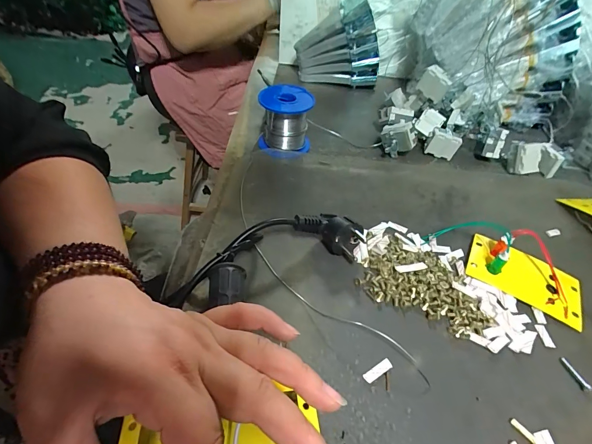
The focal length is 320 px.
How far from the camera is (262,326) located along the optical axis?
0.640 feet

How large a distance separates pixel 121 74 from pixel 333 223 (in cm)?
219.8

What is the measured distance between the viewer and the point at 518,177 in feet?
1.335

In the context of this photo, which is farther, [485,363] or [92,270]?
[485,363]

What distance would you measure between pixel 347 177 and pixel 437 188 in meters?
0.107

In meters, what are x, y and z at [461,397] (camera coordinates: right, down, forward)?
(0.113, 0.120, 0.222)

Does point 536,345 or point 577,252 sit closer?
point 536,345

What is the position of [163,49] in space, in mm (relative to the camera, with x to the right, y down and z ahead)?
(-323, -421, 791)

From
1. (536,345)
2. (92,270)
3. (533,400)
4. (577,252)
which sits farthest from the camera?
(577,252)

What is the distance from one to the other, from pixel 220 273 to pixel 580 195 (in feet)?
1.436

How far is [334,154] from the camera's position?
0.415 m

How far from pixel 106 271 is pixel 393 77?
60.3 centimetres

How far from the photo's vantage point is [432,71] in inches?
16.31

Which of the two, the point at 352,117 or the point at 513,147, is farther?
the point at 352,117

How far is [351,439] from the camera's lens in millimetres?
197

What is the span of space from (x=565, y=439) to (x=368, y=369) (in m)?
0.128

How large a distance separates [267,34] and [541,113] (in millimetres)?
612

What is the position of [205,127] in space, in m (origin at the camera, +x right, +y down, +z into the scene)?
(-0.257, -0.268, 0.915)

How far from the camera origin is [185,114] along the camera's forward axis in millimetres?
896

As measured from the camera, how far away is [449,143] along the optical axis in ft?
1.349

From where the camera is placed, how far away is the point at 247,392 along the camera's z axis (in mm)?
150

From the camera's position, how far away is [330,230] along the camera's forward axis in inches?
11.41

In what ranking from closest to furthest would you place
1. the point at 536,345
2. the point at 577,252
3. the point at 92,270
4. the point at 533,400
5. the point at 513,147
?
the point at 92,270
the point at 533,400
the point at 536,345
the point at 577,252
the point at 513,147
